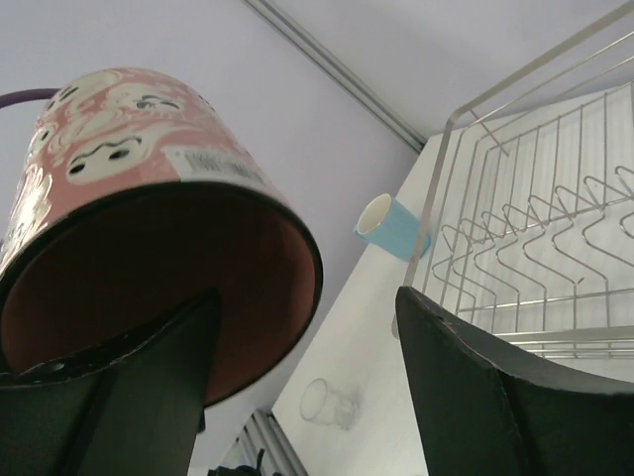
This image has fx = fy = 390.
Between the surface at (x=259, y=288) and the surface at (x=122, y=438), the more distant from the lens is the surface at (x=259, y=288).
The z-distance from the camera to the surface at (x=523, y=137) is 0.622 metres.
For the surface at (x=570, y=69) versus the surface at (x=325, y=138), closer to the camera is the surface at (x=570, y=69).
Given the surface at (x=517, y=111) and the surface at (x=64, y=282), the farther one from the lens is the surface at (x=517, y=111).
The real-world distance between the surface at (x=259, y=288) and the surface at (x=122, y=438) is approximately 0.077 metres.
